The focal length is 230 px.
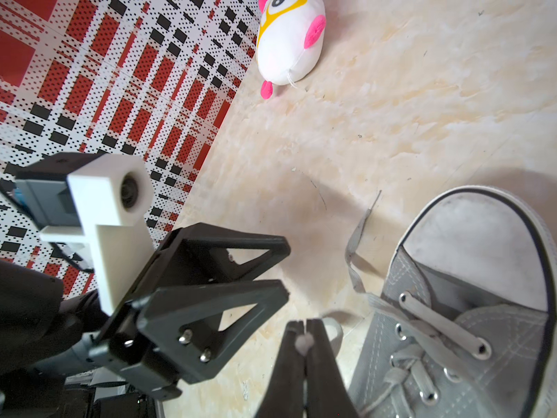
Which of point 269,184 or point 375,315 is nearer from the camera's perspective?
point 375,315

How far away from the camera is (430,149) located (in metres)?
0.19

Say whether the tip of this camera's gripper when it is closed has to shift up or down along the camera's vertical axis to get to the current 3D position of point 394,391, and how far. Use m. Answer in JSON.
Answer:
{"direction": "down", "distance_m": 0.040}

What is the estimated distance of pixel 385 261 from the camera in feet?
0.62

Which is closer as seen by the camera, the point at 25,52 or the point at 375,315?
the point at 375,315

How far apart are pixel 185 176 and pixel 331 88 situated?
449mm

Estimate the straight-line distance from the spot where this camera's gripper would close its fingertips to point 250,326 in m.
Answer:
0.07

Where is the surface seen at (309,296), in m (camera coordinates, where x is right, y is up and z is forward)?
(0.033, -0.083, 0.237)

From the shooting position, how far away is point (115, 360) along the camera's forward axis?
138 mm

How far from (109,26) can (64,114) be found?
17.4 centimetres

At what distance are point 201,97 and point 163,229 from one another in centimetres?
32.7

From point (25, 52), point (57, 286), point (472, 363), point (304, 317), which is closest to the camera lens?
point (472, 363)

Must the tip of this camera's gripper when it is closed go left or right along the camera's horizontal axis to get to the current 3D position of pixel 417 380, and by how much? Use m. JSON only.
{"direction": "right", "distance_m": 0.061}

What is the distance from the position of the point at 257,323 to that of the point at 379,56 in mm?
290

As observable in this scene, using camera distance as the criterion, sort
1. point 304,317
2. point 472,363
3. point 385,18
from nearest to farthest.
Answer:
point 472,363, point 304,317, point 385,18

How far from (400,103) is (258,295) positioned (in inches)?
8.42

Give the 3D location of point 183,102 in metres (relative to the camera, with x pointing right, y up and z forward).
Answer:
(-0.218, 0.233, 0.571)

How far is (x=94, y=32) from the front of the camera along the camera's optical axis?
462mm

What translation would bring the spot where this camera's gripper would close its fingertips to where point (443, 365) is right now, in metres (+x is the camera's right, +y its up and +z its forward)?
(0.070, -0.023, 0.013)

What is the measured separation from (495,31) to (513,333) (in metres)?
0.22

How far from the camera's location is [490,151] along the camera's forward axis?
155 mm

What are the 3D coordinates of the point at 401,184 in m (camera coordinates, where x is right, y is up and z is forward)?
(0.110, 0.021, 0.197)

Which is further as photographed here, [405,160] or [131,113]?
[131,113]

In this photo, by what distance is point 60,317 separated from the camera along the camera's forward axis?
0.587 ft

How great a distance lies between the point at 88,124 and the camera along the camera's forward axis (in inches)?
19.76

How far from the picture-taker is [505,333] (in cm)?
10.1

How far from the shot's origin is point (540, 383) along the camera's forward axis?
9.5 cm
